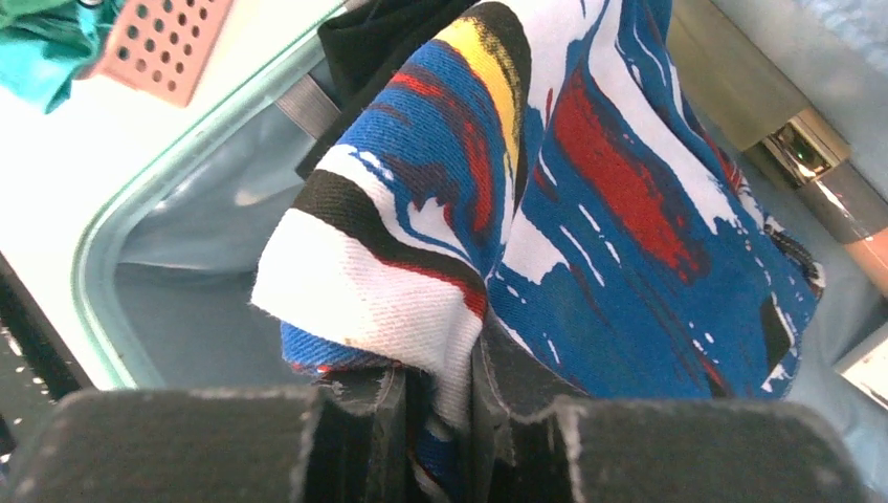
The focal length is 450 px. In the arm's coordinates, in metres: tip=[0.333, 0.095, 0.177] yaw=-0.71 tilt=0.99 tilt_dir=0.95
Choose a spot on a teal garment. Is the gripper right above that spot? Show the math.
Teal garment: pixel (53, 39)
Going straight down, the gripper lands at: (443, 302)
Offset right in the image ≈ -0.232 m
Offset up in the image ≈ 0.146 m
Image right, in the arm's axes = (cos(yaw), sin(yaw)) = (cos(-0.71), sin(-0.71)) = (0.758, -0.652)
Image up, in the arm's axes = (-sin(yaw), cos(yaw)) = (0.652, 0.758)
Move = offset right × image right + offset up × image up = -0.232 × (0.758, -0.652) + 0.146 × (0.652, 0.758) = (-0.081, 0.262) m
New position = tip + move = (0.333, 0.095) + (-0.081, 0.262) = (0.252, 0.357) m
Distance to move = √((-0.081)² + 0.262²) = 0.274 m
Lined up (within 0.02 m)? 0.274 ≥ 0.02, so no
